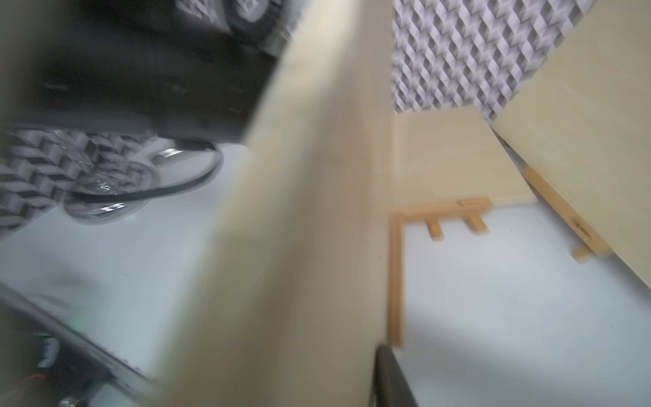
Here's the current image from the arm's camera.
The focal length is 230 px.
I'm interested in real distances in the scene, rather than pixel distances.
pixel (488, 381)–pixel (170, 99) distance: 402mm.
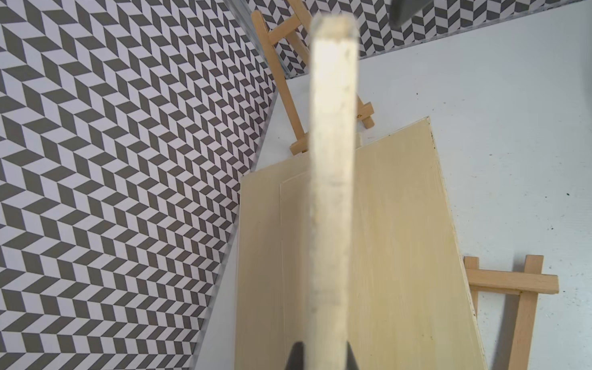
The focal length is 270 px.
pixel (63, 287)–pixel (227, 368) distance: 317mm.
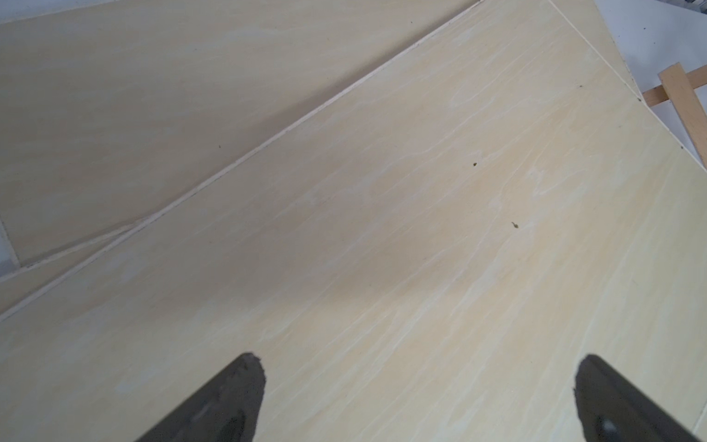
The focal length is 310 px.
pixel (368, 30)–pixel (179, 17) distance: 136mm.
